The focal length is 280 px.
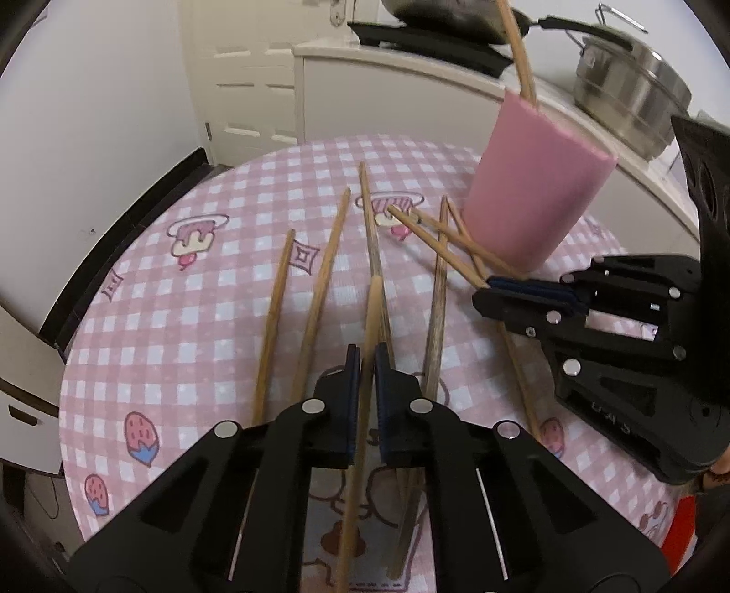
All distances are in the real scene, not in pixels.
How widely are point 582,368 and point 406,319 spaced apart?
0.325 feet

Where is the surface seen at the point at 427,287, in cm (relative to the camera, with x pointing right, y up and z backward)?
(3.7, -0.4, -17.1)

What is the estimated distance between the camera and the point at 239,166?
9.12 inches

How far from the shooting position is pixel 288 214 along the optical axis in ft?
0.644

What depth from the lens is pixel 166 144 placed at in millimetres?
1054

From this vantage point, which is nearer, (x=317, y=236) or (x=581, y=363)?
(x=581, y=363)

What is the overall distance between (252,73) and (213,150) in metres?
0.594

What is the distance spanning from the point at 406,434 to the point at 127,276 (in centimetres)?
21.1

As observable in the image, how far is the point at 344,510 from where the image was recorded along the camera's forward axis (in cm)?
9.7

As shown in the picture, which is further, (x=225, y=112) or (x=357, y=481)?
(x=225, y=112)

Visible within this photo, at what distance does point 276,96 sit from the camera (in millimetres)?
936

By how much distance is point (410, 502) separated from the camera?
0.332 feet

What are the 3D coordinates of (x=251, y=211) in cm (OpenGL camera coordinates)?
(-8.7, 5.3, -19.6)

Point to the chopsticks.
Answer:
(315, 297)

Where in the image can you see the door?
(246, 77)

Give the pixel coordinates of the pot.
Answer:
(634, 100)

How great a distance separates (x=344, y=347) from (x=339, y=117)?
428 mm

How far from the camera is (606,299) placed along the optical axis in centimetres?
10.3

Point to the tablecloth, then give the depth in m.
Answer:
[191, 319], 0.143 m

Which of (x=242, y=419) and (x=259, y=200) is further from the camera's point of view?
(x=259, y=200)

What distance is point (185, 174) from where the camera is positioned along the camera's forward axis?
126.7 cm
